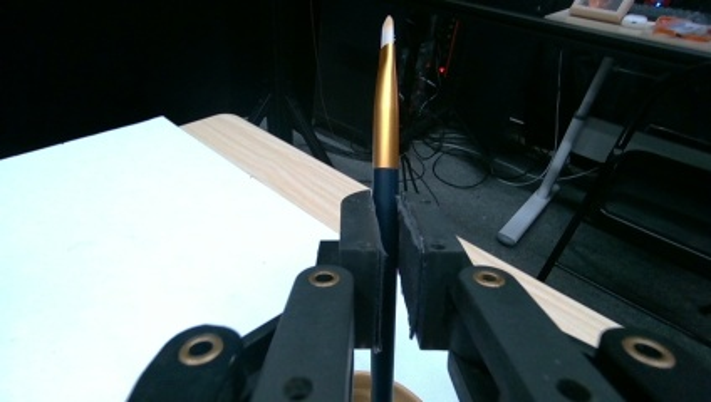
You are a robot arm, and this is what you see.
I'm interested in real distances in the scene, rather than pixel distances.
distance the point at column 443, row 123 and the point at column 326, row 119
Don't use digits. Answer: sixty-four centimetres
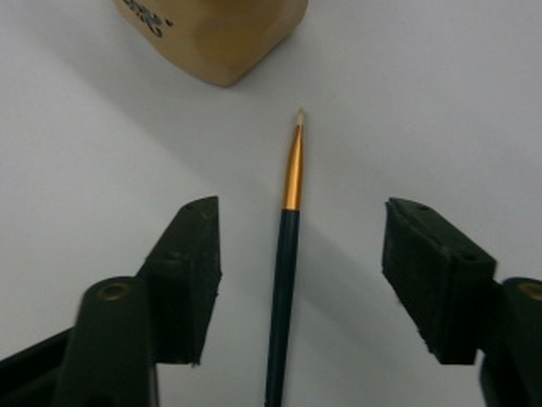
distance the point at column 409, row 333 and the point at column 444, row 80
Don't use digits. Answer: eleven centimetres
